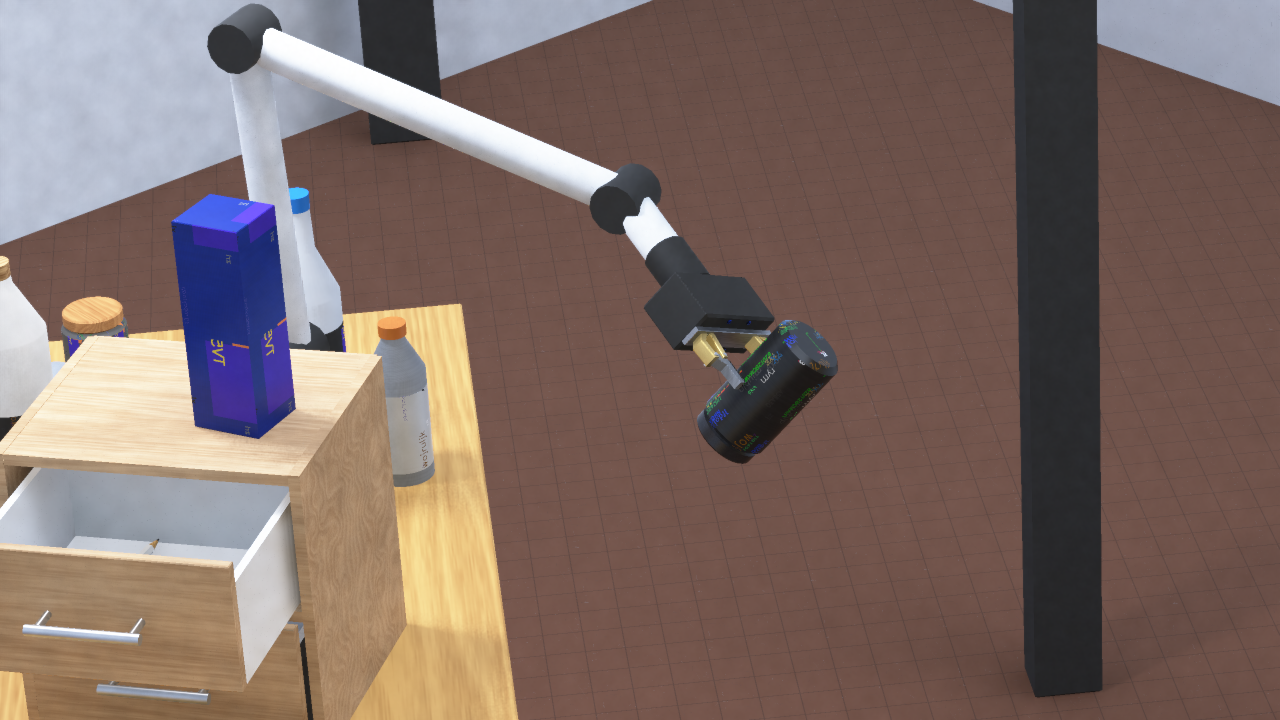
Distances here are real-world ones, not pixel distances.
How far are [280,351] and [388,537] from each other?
10.98 inches

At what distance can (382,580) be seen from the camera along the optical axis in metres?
4.105

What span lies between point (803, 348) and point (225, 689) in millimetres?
668

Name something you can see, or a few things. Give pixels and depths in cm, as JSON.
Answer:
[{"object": "bottle", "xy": [405, 405], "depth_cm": 441.2}]

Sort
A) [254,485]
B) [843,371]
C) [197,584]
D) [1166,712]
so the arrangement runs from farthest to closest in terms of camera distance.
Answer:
[843,371] → [1166,712] → [254,485] → [197,584]

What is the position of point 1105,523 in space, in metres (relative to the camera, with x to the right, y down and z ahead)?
(0.677, 0.238, 6.097)

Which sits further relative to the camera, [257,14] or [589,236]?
[589,236]

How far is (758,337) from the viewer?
415.4 cm

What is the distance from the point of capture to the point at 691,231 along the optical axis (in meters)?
7.082

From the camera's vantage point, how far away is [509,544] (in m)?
6.141

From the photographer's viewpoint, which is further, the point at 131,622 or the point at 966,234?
the point at 966,234

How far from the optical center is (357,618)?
4.037 metres

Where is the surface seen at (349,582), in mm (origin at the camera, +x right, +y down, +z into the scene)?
(-278, 213, 4006)

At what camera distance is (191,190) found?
735.3 centimetres

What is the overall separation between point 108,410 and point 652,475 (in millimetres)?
2383

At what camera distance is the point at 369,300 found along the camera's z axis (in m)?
6.911

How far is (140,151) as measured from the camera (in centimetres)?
733.0

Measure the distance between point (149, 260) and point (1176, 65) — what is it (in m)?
1.899
